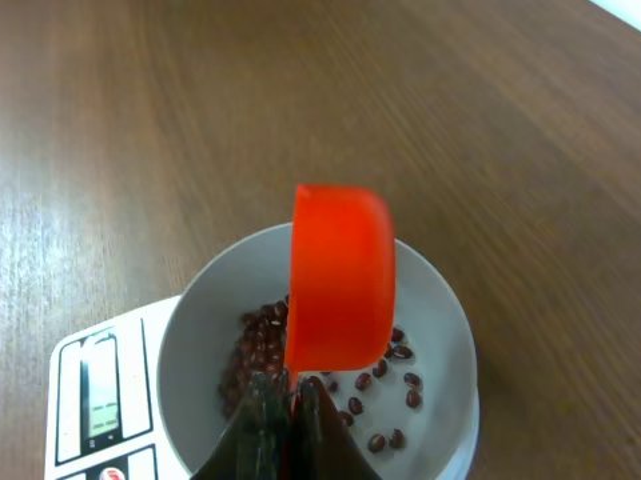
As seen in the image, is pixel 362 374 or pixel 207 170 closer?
pixel 362 374

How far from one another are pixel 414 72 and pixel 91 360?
344 mm

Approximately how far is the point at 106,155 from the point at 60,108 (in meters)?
0.101

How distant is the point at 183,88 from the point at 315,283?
37.9 centimetres

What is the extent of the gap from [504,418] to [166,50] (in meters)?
0.455

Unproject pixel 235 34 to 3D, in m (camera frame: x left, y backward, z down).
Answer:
(0.092, -0.461, -0.223)

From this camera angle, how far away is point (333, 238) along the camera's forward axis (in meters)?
0.097

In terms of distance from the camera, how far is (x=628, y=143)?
326 mm

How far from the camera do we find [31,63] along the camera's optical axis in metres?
0.467

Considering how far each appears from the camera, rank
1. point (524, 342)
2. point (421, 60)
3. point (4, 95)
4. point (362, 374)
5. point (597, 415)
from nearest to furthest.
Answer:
point (362, 374)
point (597, 415)
point (524, 342)
point (421, 60)
point (4, 95)

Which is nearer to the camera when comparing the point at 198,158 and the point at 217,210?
the point at 217,210

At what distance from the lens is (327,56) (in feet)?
1.381

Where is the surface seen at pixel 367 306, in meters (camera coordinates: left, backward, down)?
(-0.010, -0.095, 0.014)

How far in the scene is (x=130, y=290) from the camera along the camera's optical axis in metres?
0.287

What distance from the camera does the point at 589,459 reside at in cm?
21.4

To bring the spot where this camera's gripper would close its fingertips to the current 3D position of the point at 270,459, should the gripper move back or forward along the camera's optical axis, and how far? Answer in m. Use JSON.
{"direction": "back", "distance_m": 0.030}

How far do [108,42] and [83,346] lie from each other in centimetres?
38.4

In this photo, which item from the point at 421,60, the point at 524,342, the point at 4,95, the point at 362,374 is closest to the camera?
the point at 362,374

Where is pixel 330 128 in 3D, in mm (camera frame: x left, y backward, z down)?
(-8, -362, -93)

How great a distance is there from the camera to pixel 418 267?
0.609ft

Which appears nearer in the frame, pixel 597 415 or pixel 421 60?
pixel 597 415

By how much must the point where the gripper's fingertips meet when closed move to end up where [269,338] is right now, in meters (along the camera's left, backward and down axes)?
(0.018, -0.110, 0.012)

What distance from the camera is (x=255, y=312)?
0.209 meters

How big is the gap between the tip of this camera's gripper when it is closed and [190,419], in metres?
0.090

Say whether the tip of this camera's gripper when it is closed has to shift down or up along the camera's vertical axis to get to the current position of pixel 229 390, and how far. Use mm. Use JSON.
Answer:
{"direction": "down", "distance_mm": 32}

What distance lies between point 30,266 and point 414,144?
30.5 cm

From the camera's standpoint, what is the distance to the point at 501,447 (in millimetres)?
219
